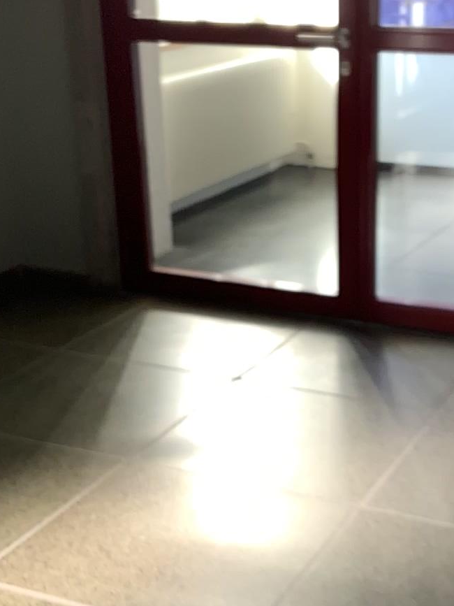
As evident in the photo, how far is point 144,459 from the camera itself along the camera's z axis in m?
3.25

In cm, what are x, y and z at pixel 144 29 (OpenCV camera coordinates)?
(-32, -106, 452)

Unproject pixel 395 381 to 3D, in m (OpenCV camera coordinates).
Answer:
(0.57, 0.26, 3.76)

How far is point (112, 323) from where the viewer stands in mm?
4428

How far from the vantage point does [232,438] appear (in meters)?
3.36

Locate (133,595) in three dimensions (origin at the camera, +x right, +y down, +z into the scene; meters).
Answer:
(-0.22, 0.67, 2.59)

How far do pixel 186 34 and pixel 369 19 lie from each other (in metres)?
0.90

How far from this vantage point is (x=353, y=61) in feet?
13.3

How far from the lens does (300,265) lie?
4.75 meters

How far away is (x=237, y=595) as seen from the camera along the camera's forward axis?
101 inches

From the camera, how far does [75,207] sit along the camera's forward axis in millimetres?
4829

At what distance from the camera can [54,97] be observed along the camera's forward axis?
4.70 metres

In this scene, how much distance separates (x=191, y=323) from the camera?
4393 mm
